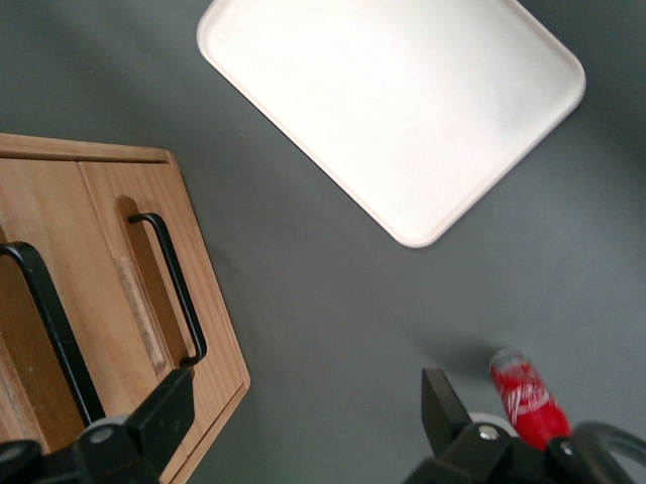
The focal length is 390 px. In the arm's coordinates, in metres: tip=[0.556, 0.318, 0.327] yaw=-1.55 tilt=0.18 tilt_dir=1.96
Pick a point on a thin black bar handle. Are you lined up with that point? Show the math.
Thin black bar handle: at (153, 219)
Where the gripper would land: (368, 232)
Offset right in the image ≈ -0.205 m
Offset up in the image ≈ 0.033 m
Image right, in the arm's axes = (cos(yaw), sin(yaw)) = (cos(-1.55), sin(-1.55)) = (0.021, -1.000)
Image up, in the arm's axes = (-sin(yaw), cos(yaw)) = (1.000, 0.021)
Move = offset right × image right + offset up × image up = -0.205 × (0.021, -1.000) + 0.033 × (1.000, 0.021) = (0.029, 0.206) m
Goal = tip + move = (0.556, 0.318) + (0.029, 0.206) = (0.585, 0.524) m
Length of the move = √(0.029² + 0.206²) = 0.208 m
Lined up (within 0.02 m)? 0.208 ≥ 0.02, so no
